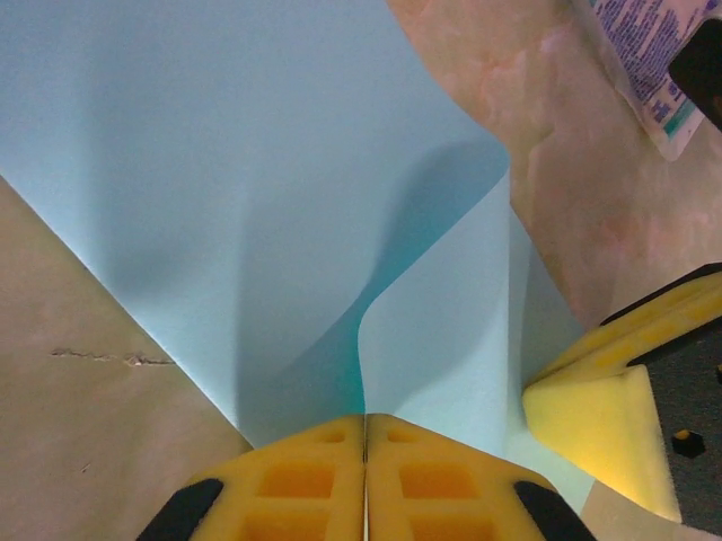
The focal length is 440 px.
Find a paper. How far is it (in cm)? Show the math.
Pixel: (260, 169)
Endpoints: (49, 224), (507, 228)
Apparent size = √((507 - 49)² + (228 - 224)²) = 458 px
Actual size ≈ 10.8 cm
Distance from the camera = focal length · actual size / apparent size = 440 · 10.8 / 458 = 10.4 cm
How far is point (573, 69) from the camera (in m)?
0.163
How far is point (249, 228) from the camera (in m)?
0.092
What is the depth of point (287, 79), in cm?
10.0
